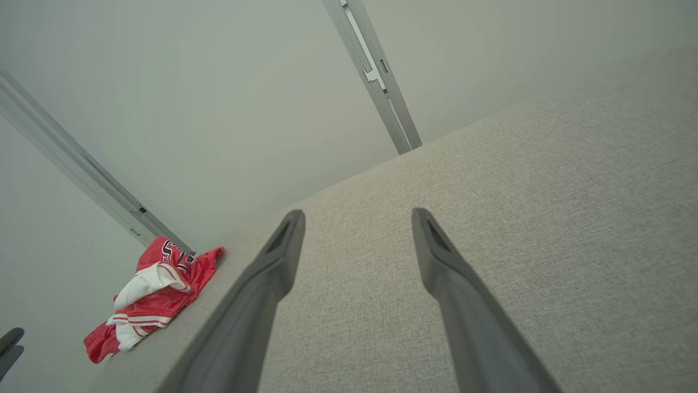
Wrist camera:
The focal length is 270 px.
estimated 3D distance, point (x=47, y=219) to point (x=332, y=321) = 972 mm
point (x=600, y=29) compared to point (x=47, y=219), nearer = point (x=600, y=29)
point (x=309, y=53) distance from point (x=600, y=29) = 683 mm
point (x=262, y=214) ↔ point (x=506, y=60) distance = 877 mm
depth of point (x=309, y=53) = 695 mm
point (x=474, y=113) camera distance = 724 mm
